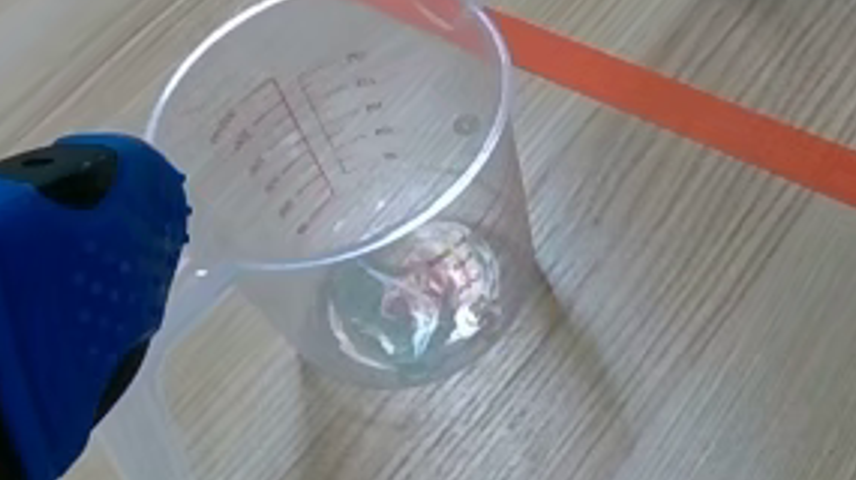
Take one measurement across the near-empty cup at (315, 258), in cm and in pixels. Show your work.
True size ≈ 10.8 cm
Opposite edges: (188, 57), (395, 384)
Apparent size = √((395 - 188)² + (384 - 57)²) = 387 px
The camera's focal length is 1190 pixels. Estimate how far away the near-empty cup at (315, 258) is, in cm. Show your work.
Depth = focal length · true size / apparent size = 1190 · 10.8 / 387 = 33.2 cm
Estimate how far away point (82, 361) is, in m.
0.097
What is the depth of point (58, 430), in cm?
9.4
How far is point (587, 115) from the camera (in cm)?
39.5
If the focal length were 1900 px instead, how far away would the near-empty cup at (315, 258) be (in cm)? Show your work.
Depth = focal length · true size / apparent size = 1900 · 10.8 / 387 = 53.0 cm
